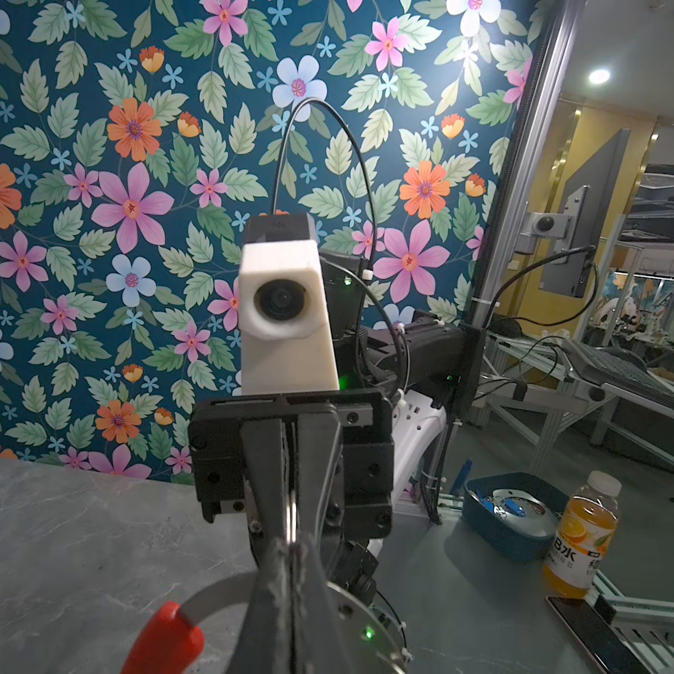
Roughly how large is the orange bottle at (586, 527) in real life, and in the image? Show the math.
Actual size: about 20.0 cm
Edge pixels: (561, 594), (607, 474)
Size in the image = sqrt((607 - 561)^2 + (594 - 474)^2) = 129 px
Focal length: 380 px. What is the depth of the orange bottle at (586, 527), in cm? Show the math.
Distance = focal length * actual size / size in the image = 380 * 20.0 / 129 = 58.9 cm
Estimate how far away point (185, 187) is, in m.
0.654
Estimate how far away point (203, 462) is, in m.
0.190
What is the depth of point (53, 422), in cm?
74.6
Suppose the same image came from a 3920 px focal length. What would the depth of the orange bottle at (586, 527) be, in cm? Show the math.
Distance = focal length * actual size / size in the image = 3920 * 20.0 / 129 = 607.8 cm
